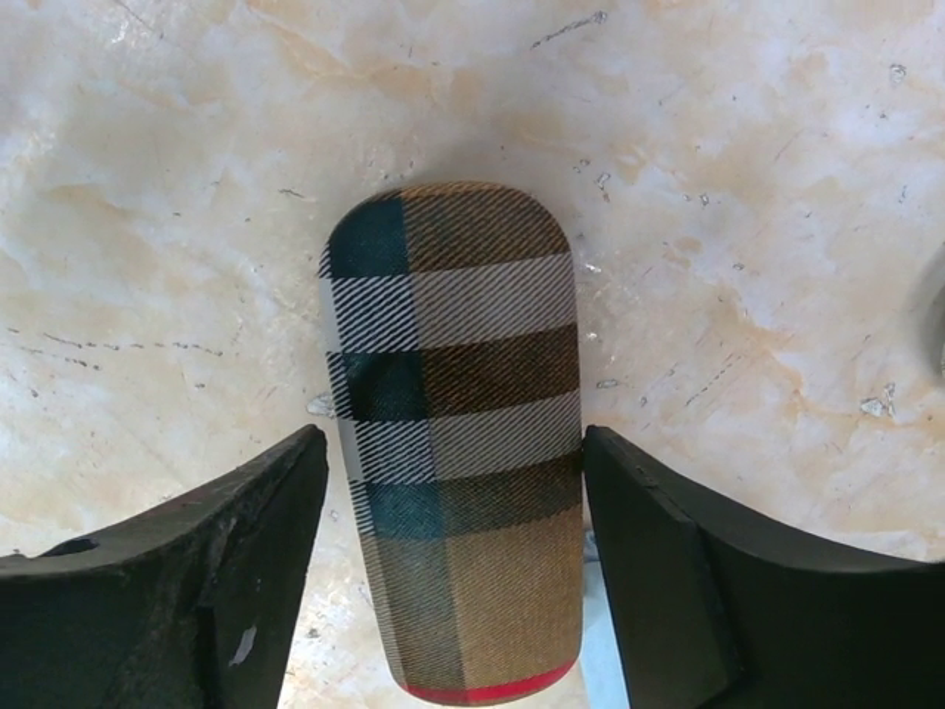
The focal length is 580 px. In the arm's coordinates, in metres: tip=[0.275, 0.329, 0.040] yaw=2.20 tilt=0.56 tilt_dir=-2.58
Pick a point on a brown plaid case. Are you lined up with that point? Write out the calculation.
Brown plaid case: at (448, 279)
Going straight down, the gripper lands at: (457, 437)
Offset right in the image: about -0.003 m
Offset up in the image: about 0.043 m
Image right, in the arm's axes = (cos(yaw), sin(yaw)) = (cos(2.20), sin(2.20)) = (-0.589, 0.808)
Image up, in the arm's axes = (-sin(yaw), cos(yaw)) = (-0.808, -0.589)
Move = offset right * image right + offset up * image up = -0.003 * (-0.589, 0.808) + 0.043 * (-0.808, -0.589) = (-0.033, -0.028) m
Goal = tip + move = (0.275, 0.329) + (-0.033, -0.028) = (0.242, 0.301) m
Length of the move = sqrt((-0.033)^2 + (-0.028)^2) = 0.043 m
Lined up (within 0.02 m)? 0.043 >= 0.02, so no
